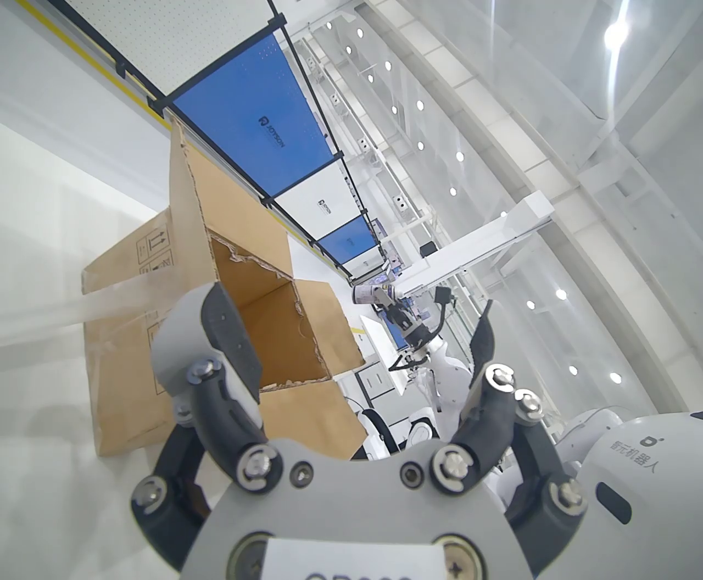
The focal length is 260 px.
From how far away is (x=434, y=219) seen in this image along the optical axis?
6.339m

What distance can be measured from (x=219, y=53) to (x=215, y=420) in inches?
100.25

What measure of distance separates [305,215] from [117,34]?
88.28 inches

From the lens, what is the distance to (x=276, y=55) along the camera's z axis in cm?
188.6

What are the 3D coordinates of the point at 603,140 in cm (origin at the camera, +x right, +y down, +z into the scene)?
(329.1, -200.3, 324.2)

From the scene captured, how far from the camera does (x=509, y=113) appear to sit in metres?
4.432

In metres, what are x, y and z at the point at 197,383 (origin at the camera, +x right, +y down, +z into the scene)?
(-0.046, 0.027, 0.073)

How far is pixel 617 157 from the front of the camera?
10.456ft

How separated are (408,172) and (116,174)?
619.7cm

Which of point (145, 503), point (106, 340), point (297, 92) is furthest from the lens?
point (297, 92)

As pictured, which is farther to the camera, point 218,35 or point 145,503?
point 218,35

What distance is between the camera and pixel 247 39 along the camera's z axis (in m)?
1.723

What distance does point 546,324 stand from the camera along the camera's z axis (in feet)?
17.421

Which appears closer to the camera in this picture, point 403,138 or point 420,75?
point 420,75

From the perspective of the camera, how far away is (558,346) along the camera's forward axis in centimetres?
515.1

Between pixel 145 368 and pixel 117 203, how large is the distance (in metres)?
0.343

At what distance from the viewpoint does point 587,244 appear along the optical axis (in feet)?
12.529
